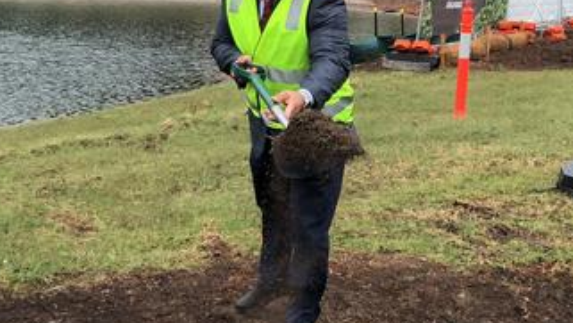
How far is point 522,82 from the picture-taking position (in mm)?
13203

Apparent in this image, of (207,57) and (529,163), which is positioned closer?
(529,163)

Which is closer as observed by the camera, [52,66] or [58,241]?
[58,241]

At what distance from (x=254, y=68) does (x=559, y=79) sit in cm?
1025

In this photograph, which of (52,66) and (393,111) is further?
(52,66)

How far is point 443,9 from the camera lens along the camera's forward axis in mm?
15403

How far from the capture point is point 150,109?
1362 cm

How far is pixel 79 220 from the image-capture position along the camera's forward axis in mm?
6408

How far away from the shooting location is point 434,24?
15.3m

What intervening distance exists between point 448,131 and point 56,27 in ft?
78.0

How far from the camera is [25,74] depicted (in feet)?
66.2

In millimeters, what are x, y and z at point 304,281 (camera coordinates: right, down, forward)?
(78, 532, 4084)

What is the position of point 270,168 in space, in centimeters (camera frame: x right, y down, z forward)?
(-8, 3, 427)

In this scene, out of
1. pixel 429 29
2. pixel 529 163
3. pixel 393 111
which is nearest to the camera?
pixel 529 163

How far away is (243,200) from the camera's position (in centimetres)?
681

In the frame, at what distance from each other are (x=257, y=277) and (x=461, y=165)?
354cm

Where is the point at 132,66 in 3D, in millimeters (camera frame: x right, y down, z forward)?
(-3681, -2267, 21598)

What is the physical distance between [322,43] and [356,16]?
33919 mm

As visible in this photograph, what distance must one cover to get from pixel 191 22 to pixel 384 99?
23.0 metres

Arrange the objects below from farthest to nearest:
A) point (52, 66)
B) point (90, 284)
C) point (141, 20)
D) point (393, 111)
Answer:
point (141, 20) > point (52, 66) > point (393, 111) > point (90, 284)

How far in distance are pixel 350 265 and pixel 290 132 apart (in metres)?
1.73

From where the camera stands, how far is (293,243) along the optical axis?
4257 mm

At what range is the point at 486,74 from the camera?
14324mm
